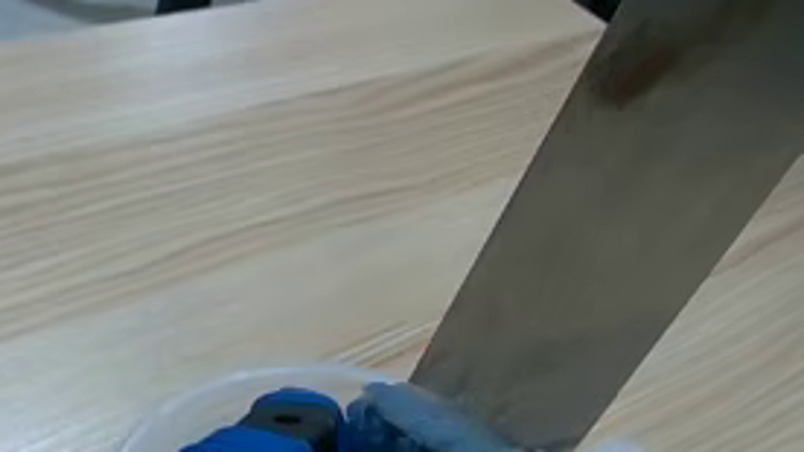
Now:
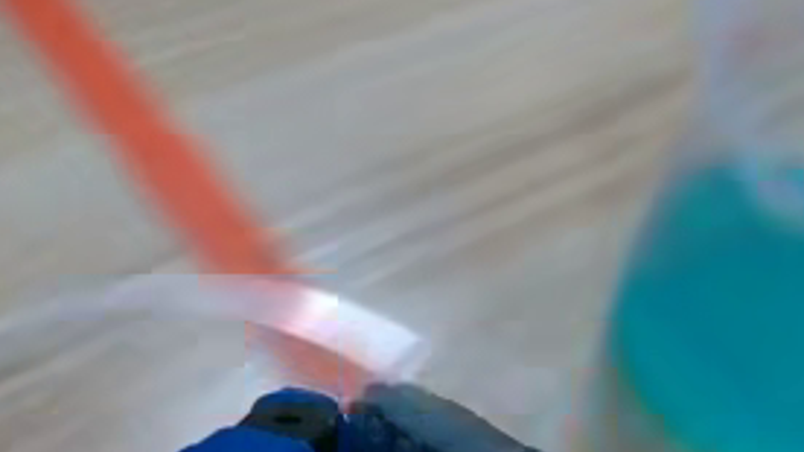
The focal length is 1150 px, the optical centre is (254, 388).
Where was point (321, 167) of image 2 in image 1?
out of view
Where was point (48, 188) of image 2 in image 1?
out of view
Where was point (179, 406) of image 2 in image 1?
out of view
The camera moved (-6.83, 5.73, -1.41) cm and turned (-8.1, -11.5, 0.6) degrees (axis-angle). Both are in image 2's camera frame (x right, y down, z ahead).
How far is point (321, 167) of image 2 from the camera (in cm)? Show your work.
Same point in image 1: out of view, so can't triangulate
Depth by eye ≈ 31.2 cm
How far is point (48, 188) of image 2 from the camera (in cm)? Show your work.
Same point in image 1: out of view, so can't triangulate
Depth by eye ≈ 29.9 cm
